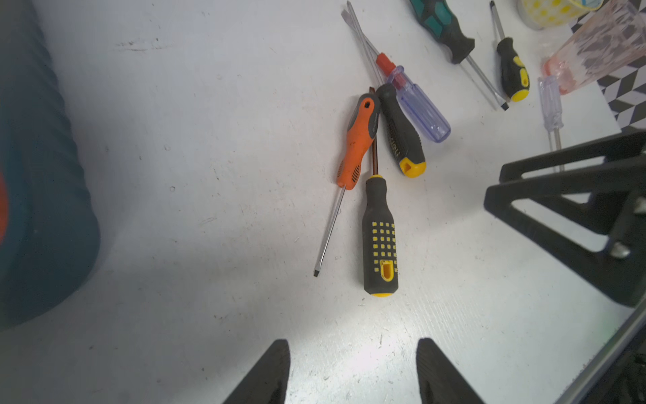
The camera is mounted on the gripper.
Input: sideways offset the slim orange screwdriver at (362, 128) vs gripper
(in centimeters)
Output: Right by 2.1 centimetres.
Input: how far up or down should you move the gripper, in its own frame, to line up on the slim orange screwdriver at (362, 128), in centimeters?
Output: Up by 6.1 centimetres.
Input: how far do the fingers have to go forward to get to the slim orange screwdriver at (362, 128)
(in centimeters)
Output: 14.8 centimetres.
